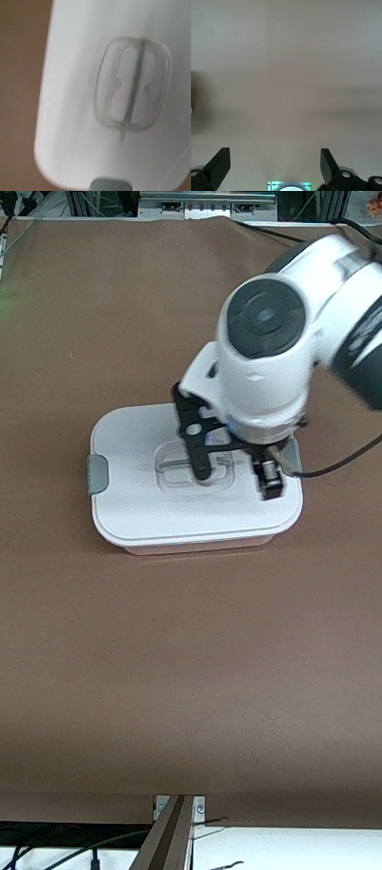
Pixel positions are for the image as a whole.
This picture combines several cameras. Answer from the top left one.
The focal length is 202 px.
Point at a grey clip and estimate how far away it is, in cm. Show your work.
Position in the image: (111, 187)
Edge pixels: (90, 186), (132, 190)
Size in pixels = √((132 − 90)² + (190 − 186)²) = 42 px
Physical size ≈ 6.4 cm
Depth = focal length × physical size ÷ size in pixels = 202 × 6.4 ÷ 42 = 30.8 cm
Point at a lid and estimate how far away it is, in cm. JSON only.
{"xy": [137, 154], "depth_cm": 29.2}
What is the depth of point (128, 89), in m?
0.283
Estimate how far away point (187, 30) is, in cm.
27.3
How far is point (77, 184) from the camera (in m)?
0.293
